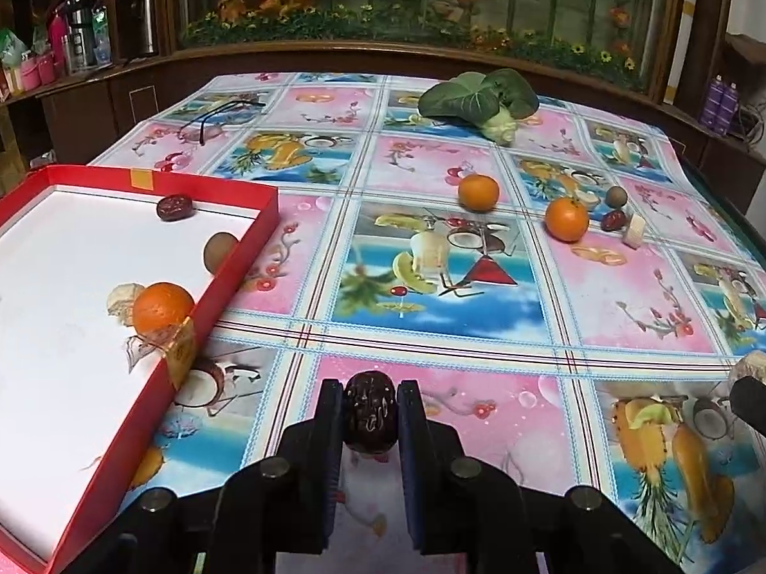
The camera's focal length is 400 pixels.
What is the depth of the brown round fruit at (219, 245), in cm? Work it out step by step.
True span ≈ 2.4 cm
Edges: (205, 267), (229, 232)
Span in pixels = sqrt((229 - 205)^2 + (267 - 232)^2) = 42 px
Depth = focal length * true span / span in pixels = 400 * 2.4 / 42 = 22.9 cm
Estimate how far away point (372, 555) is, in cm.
12.3
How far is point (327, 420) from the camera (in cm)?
9.4
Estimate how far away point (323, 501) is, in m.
0.066
